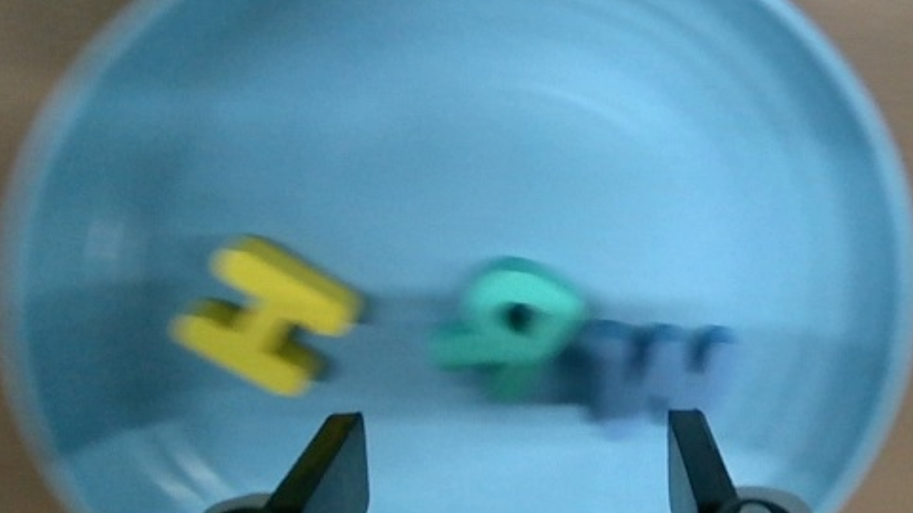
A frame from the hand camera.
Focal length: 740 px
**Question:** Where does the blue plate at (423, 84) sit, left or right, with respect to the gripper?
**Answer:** left

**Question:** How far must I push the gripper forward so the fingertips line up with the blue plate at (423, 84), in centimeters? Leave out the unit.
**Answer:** 0.7

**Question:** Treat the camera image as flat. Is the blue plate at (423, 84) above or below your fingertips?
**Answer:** above

